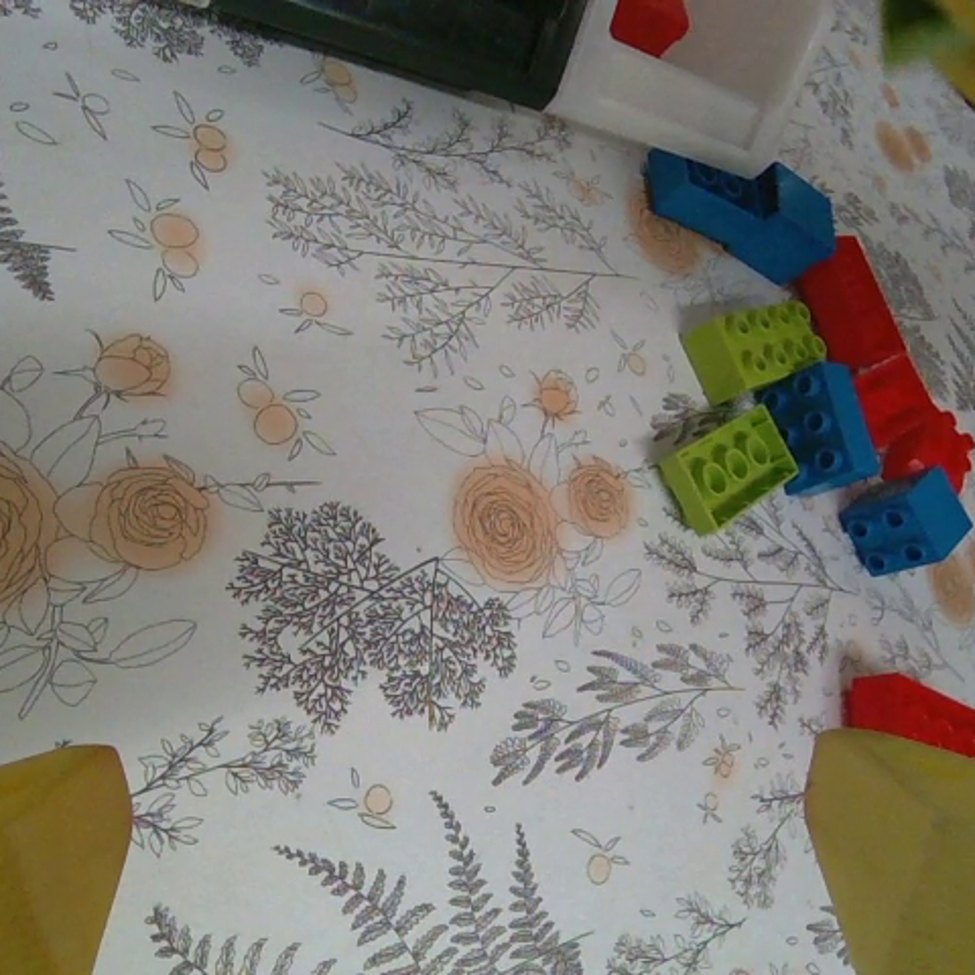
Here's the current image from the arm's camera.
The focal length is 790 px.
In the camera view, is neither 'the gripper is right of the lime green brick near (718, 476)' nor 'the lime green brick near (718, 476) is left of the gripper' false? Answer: no
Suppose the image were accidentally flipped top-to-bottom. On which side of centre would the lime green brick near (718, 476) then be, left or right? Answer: right
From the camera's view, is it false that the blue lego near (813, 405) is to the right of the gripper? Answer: no
